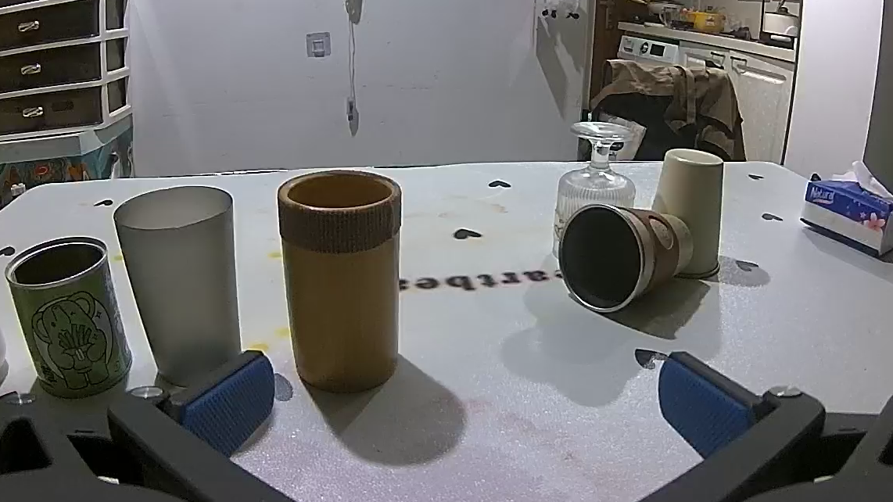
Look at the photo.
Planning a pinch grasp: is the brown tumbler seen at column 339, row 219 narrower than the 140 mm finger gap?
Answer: yes
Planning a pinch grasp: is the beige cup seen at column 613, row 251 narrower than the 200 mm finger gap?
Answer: yes
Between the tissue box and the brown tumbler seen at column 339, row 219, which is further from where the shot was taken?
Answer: tissue box
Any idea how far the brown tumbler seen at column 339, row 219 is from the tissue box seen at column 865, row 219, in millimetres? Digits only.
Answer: 566
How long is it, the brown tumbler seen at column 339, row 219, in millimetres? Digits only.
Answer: 133
